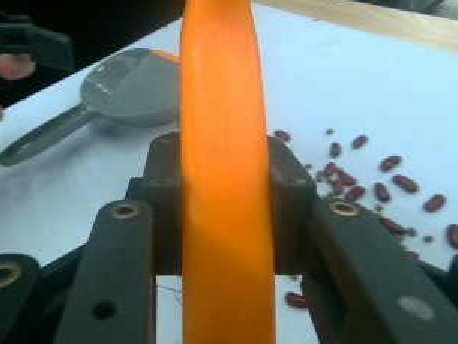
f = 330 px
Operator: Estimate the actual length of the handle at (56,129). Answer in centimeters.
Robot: 10.1
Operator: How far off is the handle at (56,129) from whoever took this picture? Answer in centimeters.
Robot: 33.4
